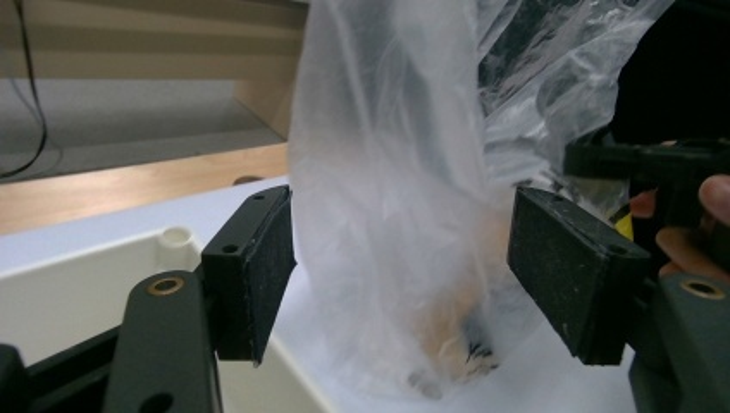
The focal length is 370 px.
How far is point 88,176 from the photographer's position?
15.12 inches

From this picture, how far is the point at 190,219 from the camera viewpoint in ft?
1.147

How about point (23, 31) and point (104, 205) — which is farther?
point (23, 31)

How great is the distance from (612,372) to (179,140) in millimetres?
1813

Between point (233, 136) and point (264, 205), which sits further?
point (233, 136)

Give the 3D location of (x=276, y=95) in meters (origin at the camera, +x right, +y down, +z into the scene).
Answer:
(-0.465, -0.591, 1.997)

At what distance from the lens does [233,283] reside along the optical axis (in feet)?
0.234

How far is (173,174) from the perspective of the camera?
425mm

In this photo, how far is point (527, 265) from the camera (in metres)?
0.097

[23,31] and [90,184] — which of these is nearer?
[90,184]

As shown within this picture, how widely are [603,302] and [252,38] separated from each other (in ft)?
5.632

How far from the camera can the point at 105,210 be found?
35.3cm

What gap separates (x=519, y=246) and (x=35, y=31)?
1.486 m

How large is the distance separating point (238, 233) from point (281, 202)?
0.019 meters

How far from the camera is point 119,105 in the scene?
5.968 feet

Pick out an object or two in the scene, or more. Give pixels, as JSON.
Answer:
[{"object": "bag", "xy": [396, 188]}]

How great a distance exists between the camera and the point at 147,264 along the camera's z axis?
0.727 ft

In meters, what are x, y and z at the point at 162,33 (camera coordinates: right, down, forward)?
(-0.706, -0.607, 1.303)
